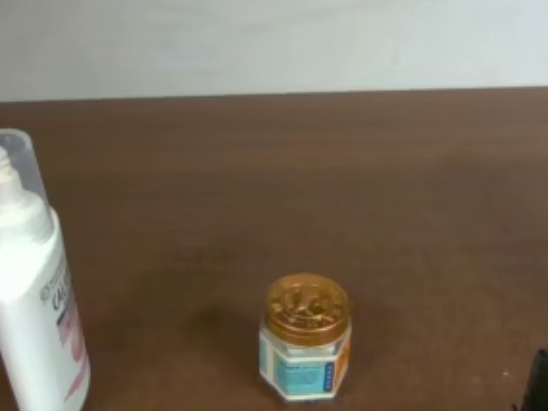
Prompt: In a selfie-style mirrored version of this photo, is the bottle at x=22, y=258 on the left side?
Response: no

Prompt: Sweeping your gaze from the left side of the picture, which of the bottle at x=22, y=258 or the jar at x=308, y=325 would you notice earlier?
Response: the bottle

